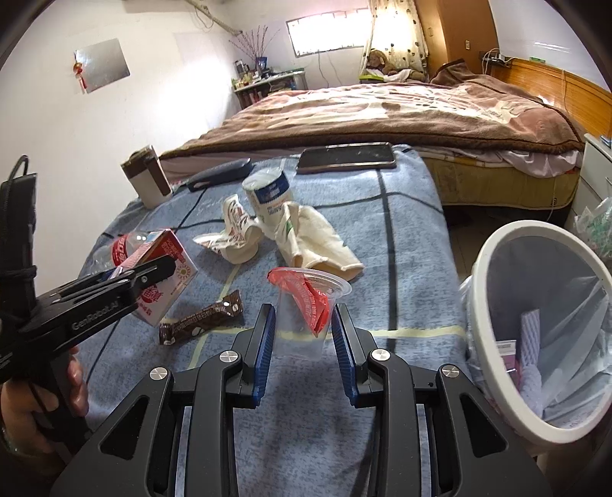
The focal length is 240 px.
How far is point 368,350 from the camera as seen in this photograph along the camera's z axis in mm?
82

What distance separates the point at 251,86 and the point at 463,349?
9.162 ft

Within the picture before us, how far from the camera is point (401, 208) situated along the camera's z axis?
0.743 feet

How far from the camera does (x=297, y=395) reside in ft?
0.435

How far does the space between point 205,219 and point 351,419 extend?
0.316 metres

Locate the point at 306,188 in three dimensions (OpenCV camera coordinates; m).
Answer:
(0.009, -0.090, 0.318)

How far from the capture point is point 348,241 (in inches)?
8.83

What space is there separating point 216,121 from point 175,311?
7.458 feet

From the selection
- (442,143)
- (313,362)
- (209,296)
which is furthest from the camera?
(442,143)

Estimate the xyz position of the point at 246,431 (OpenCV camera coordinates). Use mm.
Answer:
(-35, 117, 121)

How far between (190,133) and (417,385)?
2.131m

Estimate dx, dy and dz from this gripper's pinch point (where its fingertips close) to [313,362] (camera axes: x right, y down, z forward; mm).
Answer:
(8, 37, 18)

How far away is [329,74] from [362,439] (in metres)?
2.969

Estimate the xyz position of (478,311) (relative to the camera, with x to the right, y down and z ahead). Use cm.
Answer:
(13.4, 4.3, 13.5)

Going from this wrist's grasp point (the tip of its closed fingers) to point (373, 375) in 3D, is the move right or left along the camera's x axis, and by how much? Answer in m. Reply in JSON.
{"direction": "right", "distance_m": 0.025}

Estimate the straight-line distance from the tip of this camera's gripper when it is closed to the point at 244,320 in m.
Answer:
0.081

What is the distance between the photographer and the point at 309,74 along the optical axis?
7.089ft

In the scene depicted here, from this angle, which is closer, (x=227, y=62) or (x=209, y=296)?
(x=209, y=296)

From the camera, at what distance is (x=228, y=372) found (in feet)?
0.231

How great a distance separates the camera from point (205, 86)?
1692 mm

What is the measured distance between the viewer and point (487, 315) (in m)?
0.129

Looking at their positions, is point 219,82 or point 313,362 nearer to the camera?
point 313,362

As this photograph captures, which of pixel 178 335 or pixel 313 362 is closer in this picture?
pixel 313 362

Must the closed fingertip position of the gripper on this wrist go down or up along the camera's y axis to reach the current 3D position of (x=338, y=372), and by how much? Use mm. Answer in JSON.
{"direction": "down", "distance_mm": 40}

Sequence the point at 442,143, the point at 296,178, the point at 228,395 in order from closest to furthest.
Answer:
the point at 228,395, the point at 296,178, the point at 442,143

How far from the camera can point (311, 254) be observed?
197 mm

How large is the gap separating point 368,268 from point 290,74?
2.527m
